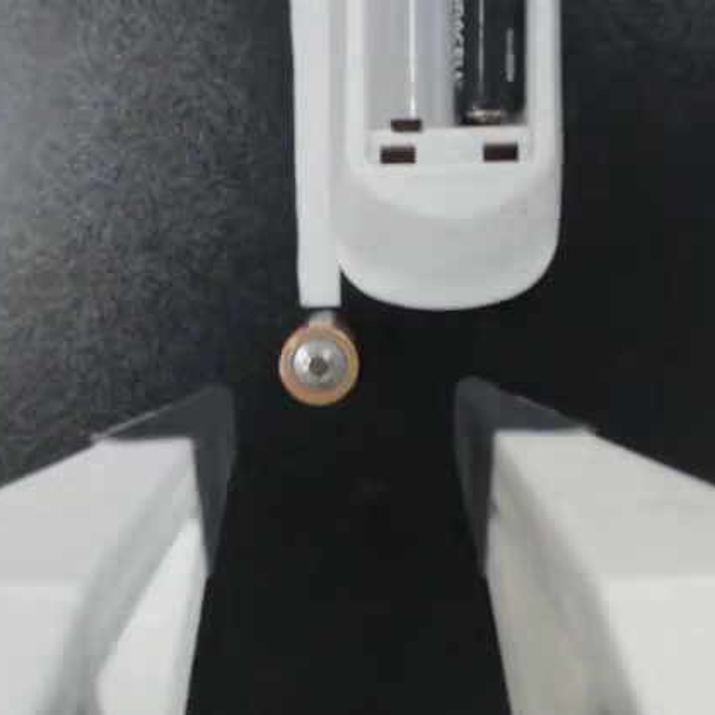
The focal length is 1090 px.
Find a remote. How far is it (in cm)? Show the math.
Position in the image: (439, 220)
Edges: (297, 155), (562, 155)
Span in the image = 562 - 297 = 265 px
Physical span ≈ 5.7 cm
Depth = focal length · physical span / span in the image = 1090 · 5.7 / 265 = 23.4 cm
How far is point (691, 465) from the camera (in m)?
0.24
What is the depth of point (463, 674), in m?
0.25
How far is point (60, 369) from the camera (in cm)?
24.2
